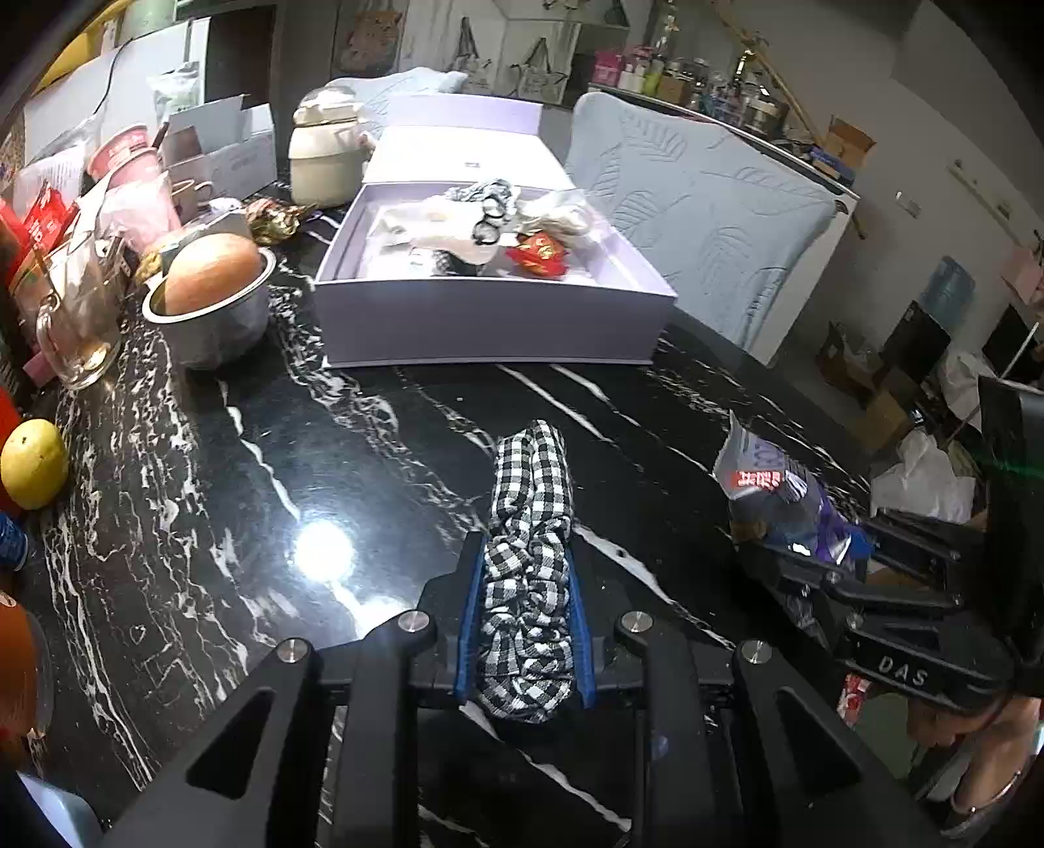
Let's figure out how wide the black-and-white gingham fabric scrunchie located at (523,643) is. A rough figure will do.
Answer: 2 centimetres
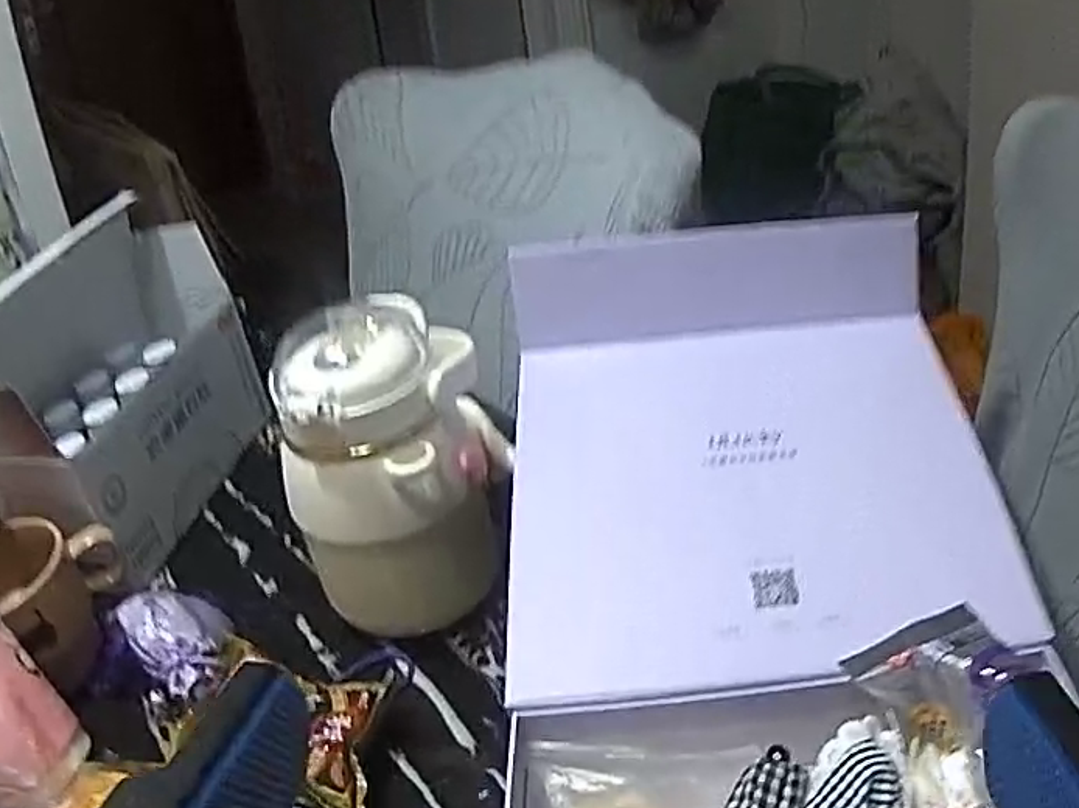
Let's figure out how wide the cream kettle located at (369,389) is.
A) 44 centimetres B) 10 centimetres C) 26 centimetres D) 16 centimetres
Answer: B
